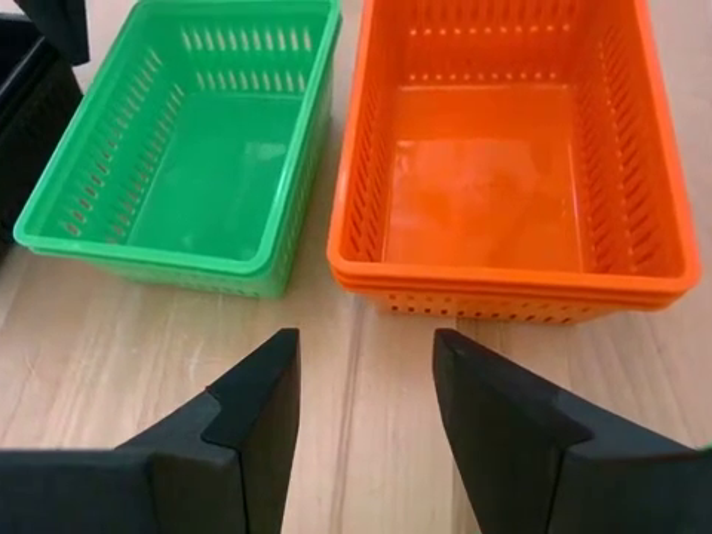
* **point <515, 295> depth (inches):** 7
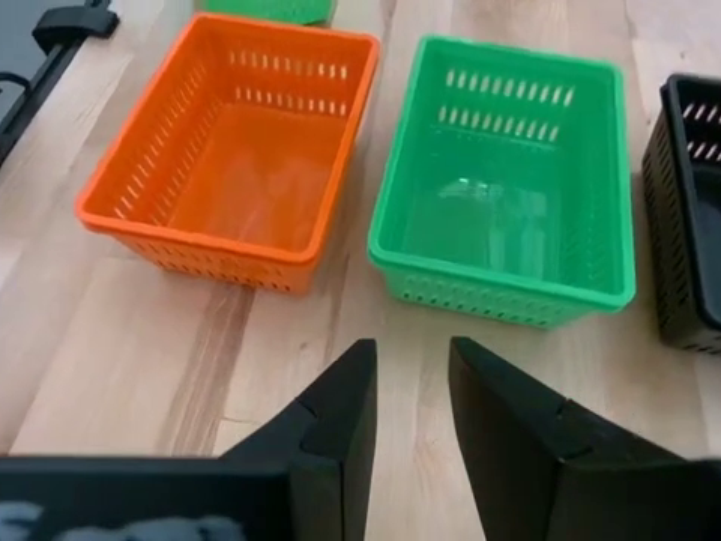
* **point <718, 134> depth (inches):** 11
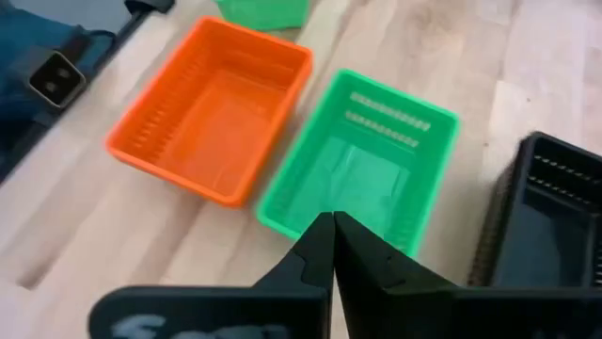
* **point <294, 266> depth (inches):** 3
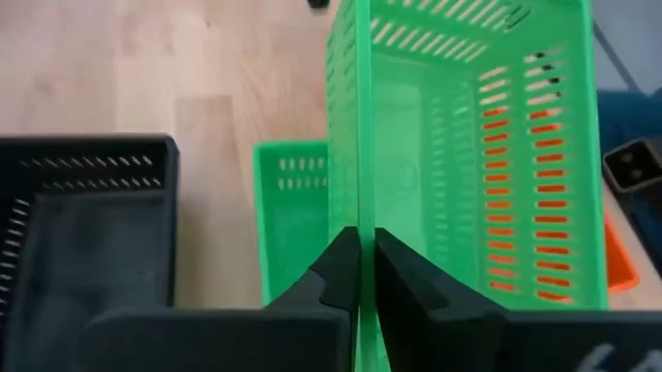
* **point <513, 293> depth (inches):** 7
